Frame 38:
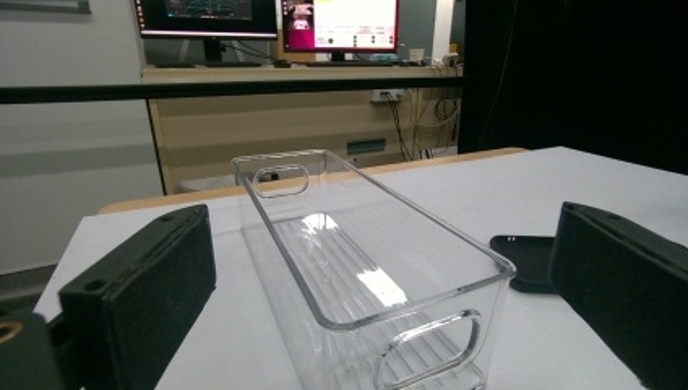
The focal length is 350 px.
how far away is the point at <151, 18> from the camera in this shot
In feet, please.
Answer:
approx. 5.0 ft
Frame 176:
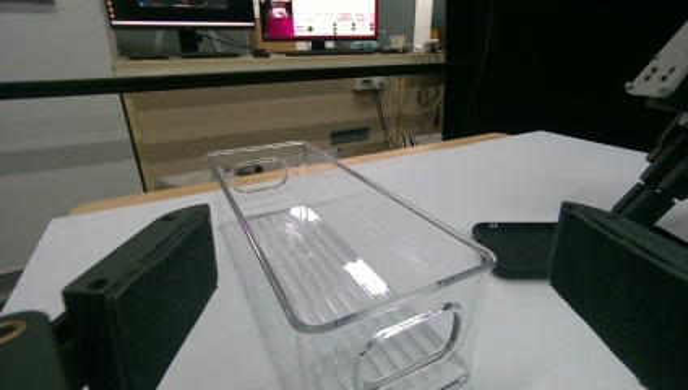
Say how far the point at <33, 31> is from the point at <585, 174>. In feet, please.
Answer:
approx. 4.8 ft
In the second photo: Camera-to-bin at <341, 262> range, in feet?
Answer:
approx. 0.9 ft
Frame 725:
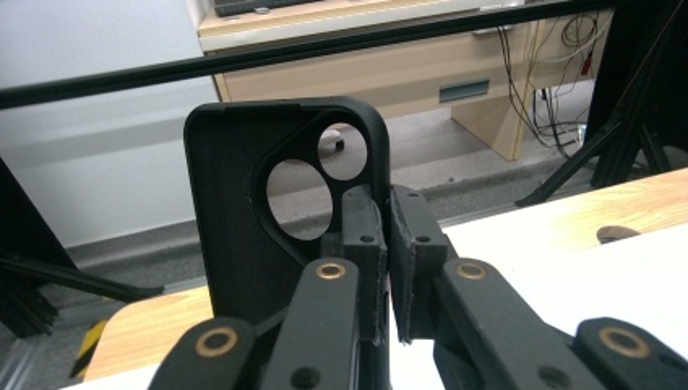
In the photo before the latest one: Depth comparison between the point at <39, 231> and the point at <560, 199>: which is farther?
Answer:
the point at <39, 231>
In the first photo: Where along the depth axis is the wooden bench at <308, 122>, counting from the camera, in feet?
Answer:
approx. 5.2 ft
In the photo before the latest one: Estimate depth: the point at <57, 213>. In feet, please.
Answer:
approx. 4.1 ft
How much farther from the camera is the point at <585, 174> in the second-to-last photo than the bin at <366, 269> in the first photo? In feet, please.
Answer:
0.6 ft
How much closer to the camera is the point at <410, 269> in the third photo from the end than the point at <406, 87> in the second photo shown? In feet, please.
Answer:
5.0 ft
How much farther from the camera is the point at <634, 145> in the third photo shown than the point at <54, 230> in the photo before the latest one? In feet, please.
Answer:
3.0 ft
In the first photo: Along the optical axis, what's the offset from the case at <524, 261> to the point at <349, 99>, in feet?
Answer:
approx. 4.3 ft
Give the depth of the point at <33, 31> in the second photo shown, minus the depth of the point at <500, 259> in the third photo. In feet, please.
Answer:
2.2 ft
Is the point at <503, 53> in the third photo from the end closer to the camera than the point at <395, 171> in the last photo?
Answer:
yes
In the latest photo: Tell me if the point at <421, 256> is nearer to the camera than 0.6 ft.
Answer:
yes
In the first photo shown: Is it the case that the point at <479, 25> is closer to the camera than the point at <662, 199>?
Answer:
no
